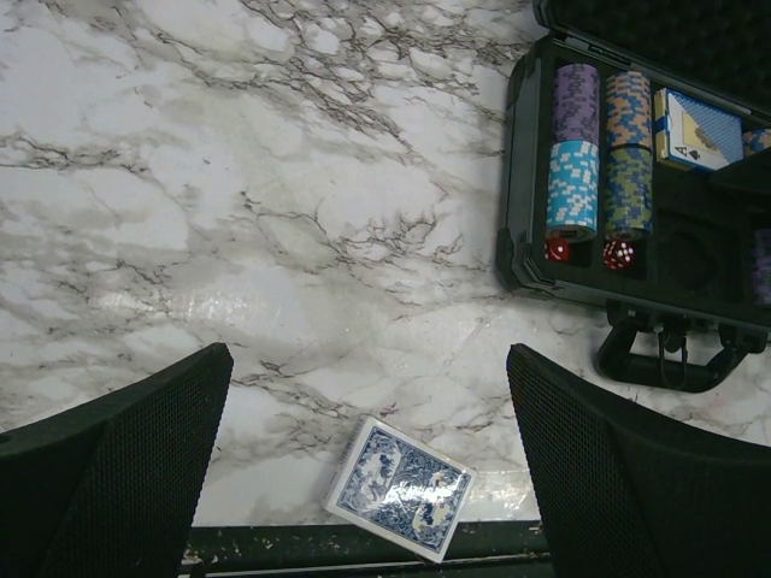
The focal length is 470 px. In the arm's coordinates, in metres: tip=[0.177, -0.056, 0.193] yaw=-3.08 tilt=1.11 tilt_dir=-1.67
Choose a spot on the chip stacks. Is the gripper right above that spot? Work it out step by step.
Chip stacks: at (577, 145)
Spot straight below the gripper: (296, 376)
Gap right in the picture ≈ 0.191 m
Gap up in the picture ≈ 0.169 m
Picture right, in the arm's axes = (cos(yaw), sin(yaw)) = (cos(-3.08), sin(-3.08)) = (-0.998, -0.062)
Picture up, in the arm's axes = (-sin(yaw), cos(yaw)) = (0.062, -0.998)
Move = gap right × picture right + gap up × picture up = 0.191 × (-0.998, -0.062) + 0.169 × (0.062, -0.998) = (-0.180, -0.181) m
New position = tip + move = (0.177, -0.056) + (-0.180, -0.181) = (-0.003, -0.237) m
Length of the move = √((-0.180)² + (-0.181)²) = 0.255 m
Lined up (within 0.02 m)? 0.255 ≥ 0.02, so no
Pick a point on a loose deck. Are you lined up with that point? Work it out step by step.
Loose deck: at (400, 489)
Spot straight below the gripper: (296, 376)
Gap right in the picture ≈ 0.070 m
Gap up in the picture ≈ -0.074 m
Picture right, in the arm's axes = (cos(yaw), sin(yaw)) = (cos(-3.08), sin(-3.08)) = (-0.998, -0.062)
Picture up, in the arm's axes = (-sin(yaw), cos(yaw)) = (0.062, -0.998)
Move = gap right × picture right + gap up × picture up = 0.070 × (-0.998, -0.062) + (-0.074) × (0.062, -0.998) = (-0.074, 0.070) m
New position = tip + move = (0.177, -0.056) + (-0.074, 0.070) = (0.103, 0.014) m
Length of the move = √((-0.074)² + 0.070²) = 0.102 m
Lined up (within 0.02 m)? 0.102 ≥ 0.02, so no
